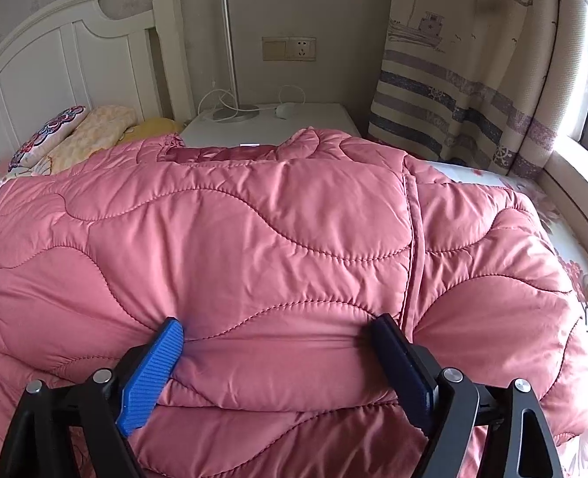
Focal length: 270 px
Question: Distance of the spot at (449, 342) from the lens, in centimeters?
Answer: Roughly 9.2 centimeters

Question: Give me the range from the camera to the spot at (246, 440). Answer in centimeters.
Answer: Roughly 7.2 centimeters

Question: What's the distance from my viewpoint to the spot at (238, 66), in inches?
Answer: Roughly 30.8 inches

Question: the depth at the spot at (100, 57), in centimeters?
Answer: Roughly 63.9 centimeters

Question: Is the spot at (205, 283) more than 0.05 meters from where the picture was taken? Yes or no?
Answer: Yes

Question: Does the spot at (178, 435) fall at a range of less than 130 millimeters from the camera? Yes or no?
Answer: Yes

